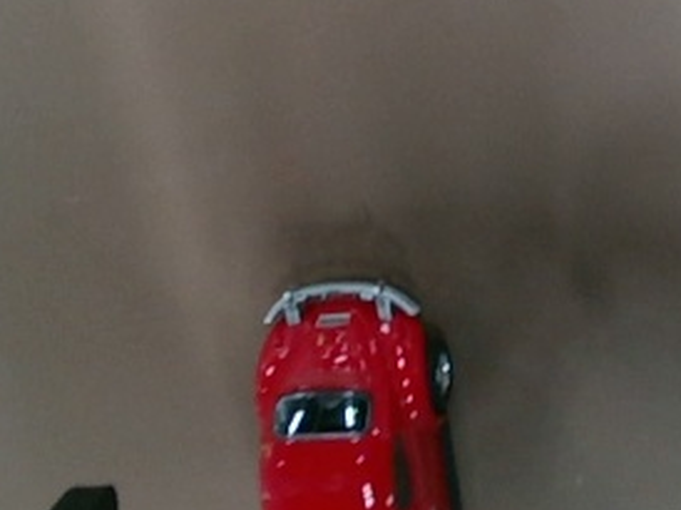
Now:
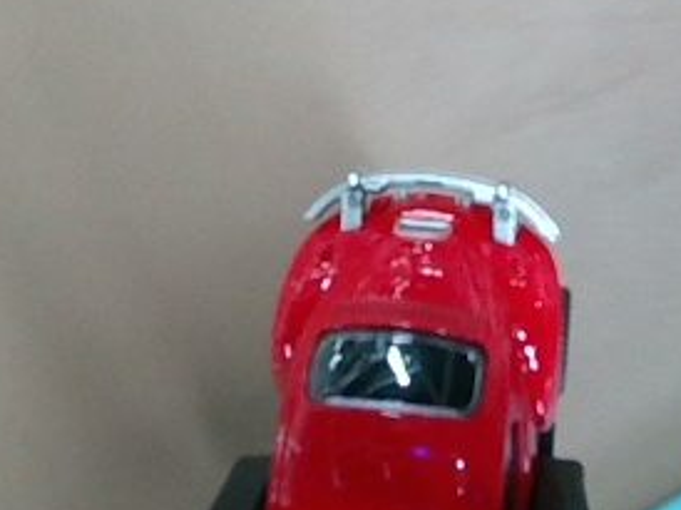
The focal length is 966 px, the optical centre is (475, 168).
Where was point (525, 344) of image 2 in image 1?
moved
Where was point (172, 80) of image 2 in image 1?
out of view
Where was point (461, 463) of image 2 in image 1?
moved
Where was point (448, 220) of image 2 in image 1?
moved
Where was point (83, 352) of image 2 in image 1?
[415, 190]
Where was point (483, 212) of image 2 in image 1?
moved
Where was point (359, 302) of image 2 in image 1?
moved
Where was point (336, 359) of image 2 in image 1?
moved
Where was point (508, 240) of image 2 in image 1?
moved
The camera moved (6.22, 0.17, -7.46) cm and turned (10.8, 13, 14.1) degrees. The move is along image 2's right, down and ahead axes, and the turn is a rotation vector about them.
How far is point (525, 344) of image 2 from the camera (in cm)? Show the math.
Same point in image 1: it moved, so can't triangulate
Depth by eye ~ 14.3 cm
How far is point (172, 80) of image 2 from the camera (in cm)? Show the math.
Same point in image 1: out of view, so can't triangulate
Depth by eye ~ 29.7 cm
